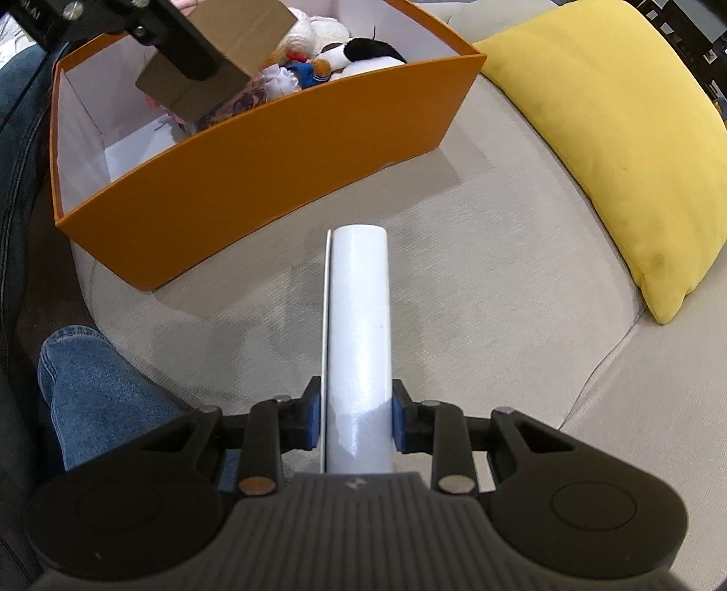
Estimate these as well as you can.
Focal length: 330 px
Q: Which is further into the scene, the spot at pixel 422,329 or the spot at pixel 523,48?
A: The spot at pixel 523,48 sits farther back.
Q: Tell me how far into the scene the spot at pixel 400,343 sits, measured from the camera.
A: Roughly 10.3 inches from the viewpoint.
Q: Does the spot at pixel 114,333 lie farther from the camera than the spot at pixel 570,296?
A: no
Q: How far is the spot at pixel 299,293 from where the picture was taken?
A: Roughly 10.1 inches from the viewpoint.
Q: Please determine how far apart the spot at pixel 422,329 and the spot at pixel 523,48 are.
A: About 15.2 inches.
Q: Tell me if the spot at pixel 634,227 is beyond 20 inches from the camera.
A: no
